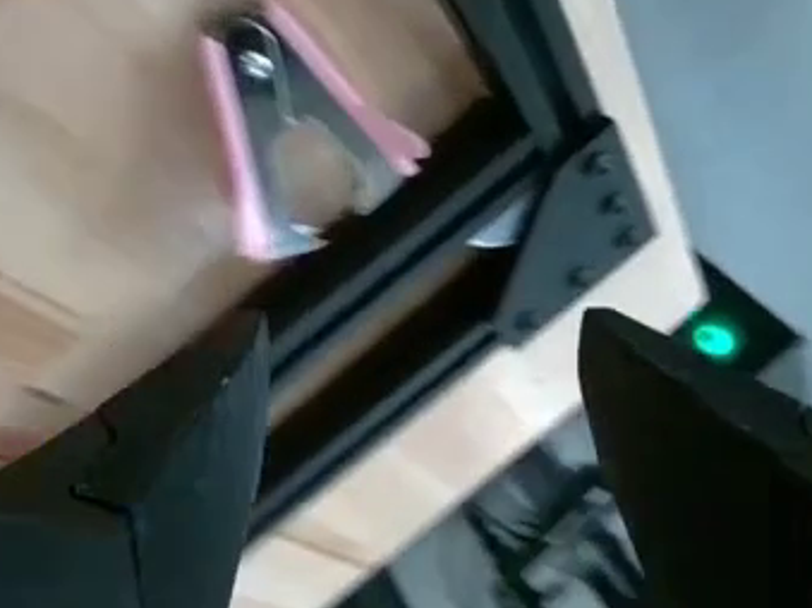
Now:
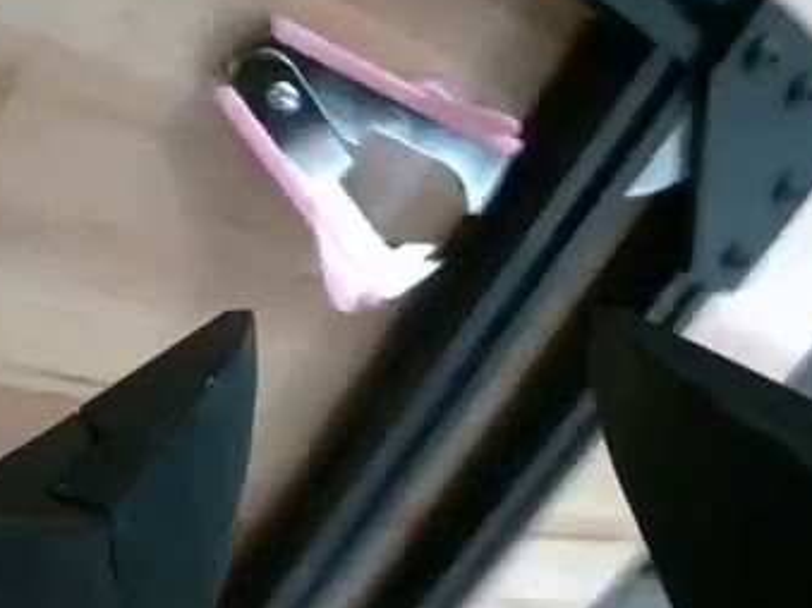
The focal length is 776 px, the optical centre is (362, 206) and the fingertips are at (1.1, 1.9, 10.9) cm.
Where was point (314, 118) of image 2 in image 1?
[266, 91]
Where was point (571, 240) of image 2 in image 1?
[417, 265]
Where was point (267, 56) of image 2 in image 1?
[253, 28]
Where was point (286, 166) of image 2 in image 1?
[239, 124]
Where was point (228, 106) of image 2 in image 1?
[210, 57]
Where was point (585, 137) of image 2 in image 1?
[456, 184]
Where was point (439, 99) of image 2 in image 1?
[372, 113]
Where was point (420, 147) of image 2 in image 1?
[341, 144]
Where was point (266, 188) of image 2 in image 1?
[206, 133]
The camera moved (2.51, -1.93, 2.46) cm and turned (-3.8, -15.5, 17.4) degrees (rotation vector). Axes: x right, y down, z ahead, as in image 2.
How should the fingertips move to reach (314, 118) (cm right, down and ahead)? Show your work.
Match in image 1: (266, 91)
Lens distortion: small
Without the rotation = (266, 91) rotated by (3.8, 15.5, -17.4) degrees = (436, 41)
Parallax in x = 436 − 314 = 122 px
Pixels from centre = 436 − 362 = 74 px
Depth = (focal length × move right − pixels from centre × move ahead) / parallax = (776 × 2.51 − 74 × 2.46) / 122 = (1947.76 − 182.04) / 122 = 1765.72 / 122 = 14.5 cm
Right of the camera = (x − centre x) × depth / focal length = (314 − 362) × 14.5 / 776 = -0.9 cm
Down from the camera = (y − centre y) × depth / focal length = (118 − 206) × 14.5 / 776 = -1.6 cm
From the fingertips = (right, down, depth) − fingertips = (-0.9, -1.6, 14.5) − (1.1, 1.9, 10.9) = (-2.0, -3.5, 3.6) cm
Would closing now pinch that exact spot? no
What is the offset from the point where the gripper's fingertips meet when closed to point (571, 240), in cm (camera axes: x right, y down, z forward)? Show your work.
Match in image 1: (417, 265)
Lens distortion: small
Without the rotation = (417, 265) rotated by (3.8, 15.5, -17.4) degrees = (642, 163)
Parallax in y = 163 − 240 = -77 px
Pixels from centre = 163 − 206 = -43 px
Depth = (focal length × move down − pixels from centre × move ahead) / parallax = (776 × (-1.93) − (-43) × 2.46) / (-77) = (-1497.68 − (-105.78)) / (-77) = -1391.9 / (-77) = 18.1 cm
Right of the camera = (x − centre x) × depth / focal length = (571 − 362) × 18.1 / 776 = 4.9 cm
Down from the camera = (y − centre y) × depth / focal length = (240 − 206) × 18.1 / 776 = 0.8 cm
From the fingertips = (right, down, depth) − fingertips = (4.9, 0.8, 18.1) − (1.1, 1.9, 10.9) = (3.8, -1.1, 7.2) cm
Would closing now pinch that exact spot? no
